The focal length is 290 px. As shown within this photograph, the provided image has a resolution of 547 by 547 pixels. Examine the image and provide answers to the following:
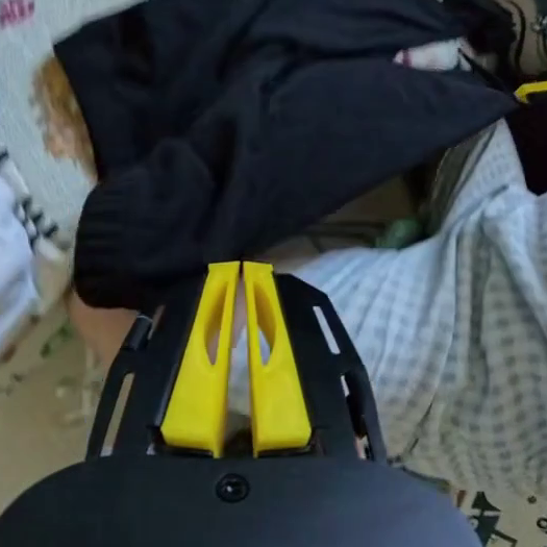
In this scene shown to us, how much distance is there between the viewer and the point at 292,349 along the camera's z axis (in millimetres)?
84

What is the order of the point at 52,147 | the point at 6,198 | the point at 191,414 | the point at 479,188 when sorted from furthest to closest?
the point at 479,188 > the point at 52,147 > the point at 6,198 > the point at 191,414

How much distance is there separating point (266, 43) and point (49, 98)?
0.743 ft

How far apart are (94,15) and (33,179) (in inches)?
7.27

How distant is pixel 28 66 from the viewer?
16.5 cm

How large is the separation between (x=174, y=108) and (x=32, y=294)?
7.80 inches

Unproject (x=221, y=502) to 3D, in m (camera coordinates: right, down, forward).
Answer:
(-0.008, 0.043, 0.044)

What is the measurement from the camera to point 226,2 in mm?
225

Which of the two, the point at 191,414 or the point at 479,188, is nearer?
the point at 191,414

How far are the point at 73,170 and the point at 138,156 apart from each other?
5.9cm

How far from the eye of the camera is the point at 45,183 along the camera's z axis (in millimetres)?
188

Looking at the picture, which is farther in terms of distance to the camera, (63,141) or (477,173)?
(477,173)

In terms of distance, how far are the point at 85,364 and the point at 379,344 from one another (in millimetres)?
701

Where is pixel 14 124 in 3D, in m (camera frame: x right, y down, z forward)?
(-0.227, -0.131, 0.170)

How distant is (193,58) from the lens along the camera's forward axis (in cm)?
22.1

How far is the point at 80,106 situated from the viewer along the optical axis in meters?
0.196

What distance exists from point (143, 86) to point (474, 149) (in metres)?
0.465

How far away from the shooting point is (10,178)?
16.6cm

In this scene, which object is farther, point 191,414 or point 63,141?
point 63,141

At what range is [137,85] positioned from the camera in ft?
0.697

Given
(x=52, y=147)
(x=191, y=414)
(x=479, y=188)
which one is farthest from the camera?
(x=479, y=188)

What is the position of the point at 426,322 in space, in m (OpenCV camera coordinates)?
(0.126, 0.041, 0.222)

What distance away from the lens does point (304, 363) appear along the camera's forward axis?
80 millimetres
